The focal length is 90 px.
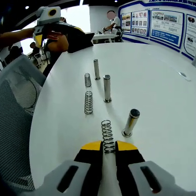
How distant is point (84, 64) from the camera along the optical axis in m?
0.339

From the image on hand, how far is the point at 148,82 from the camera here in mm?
210

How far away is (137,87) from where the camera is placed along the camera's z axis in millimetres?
200

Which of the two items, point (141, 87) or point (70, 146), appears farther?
point (141, 87)

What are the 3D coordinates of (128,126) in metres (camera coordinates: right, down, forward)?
(0.038, 0.035, 0.098)

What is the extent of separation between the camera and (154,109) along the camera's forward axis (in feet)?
0.485

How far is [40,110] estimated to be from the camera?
18.2 cm

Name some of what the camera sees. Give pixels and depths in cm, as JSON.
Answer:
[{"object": "end pin", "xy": [130, 121], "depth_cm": 8.9}, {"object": "end spring", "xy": [107, 137], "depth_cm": 12.4}, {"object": "white tabletop", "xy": [173, 122], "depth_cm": 11.5}]

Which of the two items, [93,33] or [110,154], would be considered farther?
[93,33]

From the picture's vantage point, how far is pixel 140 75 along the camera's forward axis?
0.790 feet

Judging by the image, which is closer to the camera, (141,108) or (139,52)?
(141,108)

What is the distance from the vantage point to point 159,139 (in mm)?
102

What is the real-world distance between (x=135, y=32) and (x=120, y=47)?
315.9cm

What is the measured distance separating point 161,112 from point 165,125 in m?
0.031

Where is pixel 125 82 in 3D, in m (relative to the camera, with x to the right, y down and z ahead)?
(0.073, -0.043, 0.220)

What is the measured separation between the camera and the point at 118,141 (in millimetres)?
104

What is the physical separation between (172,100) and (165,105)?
3.5 centimetres

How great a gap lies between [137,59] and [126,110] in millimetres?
308
